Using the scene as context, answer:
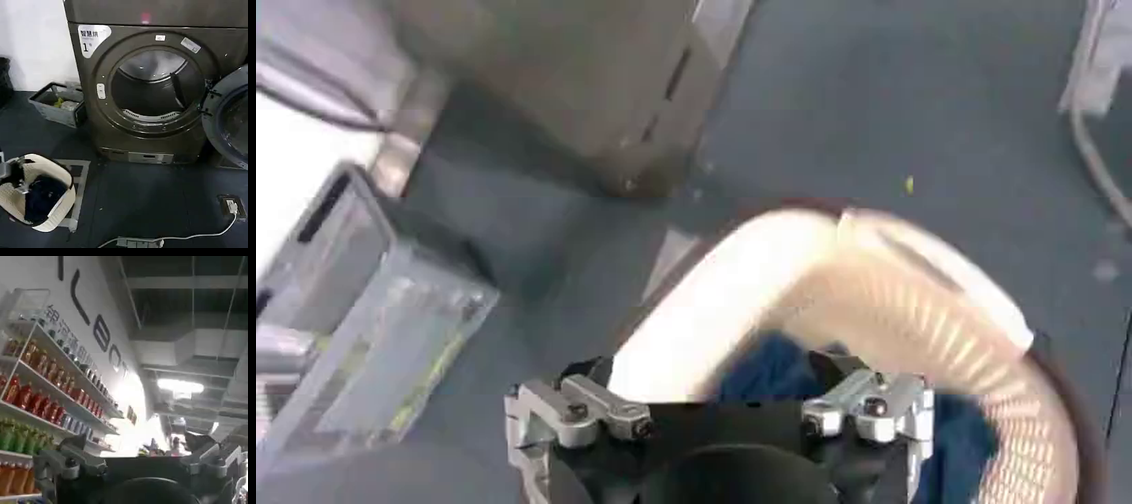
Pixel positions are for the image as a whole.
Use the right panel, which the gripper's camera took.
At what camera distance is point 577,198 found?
1.754 feet
